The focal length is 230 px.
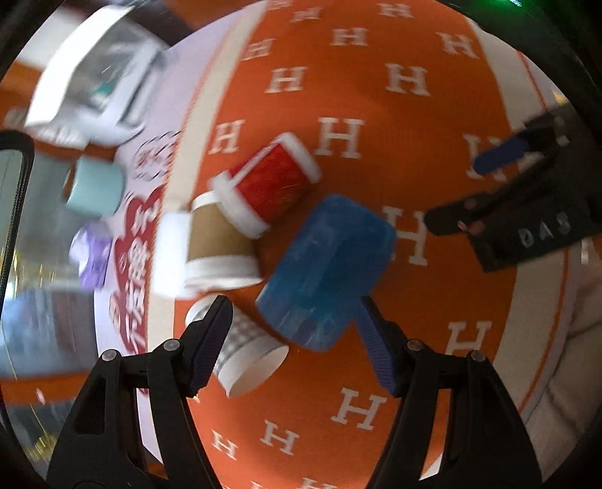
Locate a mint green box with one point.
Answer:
(96,187)

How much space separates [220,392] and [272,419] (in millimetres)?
80

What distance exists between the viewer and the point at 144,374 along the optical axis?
2.49 inches

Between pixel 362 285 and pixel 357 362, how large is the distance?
8.8 cm

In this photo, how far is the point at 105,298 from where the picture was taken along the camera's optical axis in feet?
1.323

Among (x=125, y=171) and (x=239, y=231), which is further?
(x=125, y=171)

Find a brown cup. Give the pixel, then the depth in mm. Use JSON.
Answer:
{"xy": [218, 245], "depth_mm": 193}

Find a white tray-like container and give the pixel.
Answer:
(94, 71)

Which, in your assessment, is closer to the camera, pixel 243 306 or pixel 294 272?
pixel 294 272

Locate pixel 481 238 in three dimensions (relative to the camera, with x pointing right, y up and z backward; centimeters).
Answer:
(7.4, 0.0, -7.1)

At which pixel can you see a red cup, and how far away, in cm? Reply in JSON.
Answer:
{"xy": [274, 184], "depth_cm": 18.2}

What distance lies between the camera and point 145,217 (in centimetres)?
34.4

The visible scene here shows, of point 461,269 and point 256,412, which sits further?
point 256,412

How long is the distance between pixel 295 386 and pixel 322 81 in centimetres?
35.4

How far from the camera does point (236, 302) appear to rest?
0.248m

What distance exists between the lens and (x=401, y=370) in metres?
0.069

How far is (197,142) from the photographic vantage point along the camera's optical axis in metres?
0.306

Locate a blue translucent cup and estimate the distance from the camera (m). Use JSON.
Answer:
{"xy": [327, 271], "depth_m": 0.161}

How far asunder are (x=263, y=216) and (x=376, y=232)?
91 millimetres

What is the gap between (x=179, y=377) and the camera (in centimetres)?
6.6

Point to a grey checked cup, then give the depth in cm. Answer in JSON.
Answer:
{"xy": [245, 350], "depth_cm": 17.2}

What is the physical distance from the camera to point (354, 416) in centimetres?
18.2

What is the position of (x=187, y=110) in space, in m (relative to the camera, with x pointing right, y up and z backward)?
(-0.189, 0.225, -0.333)
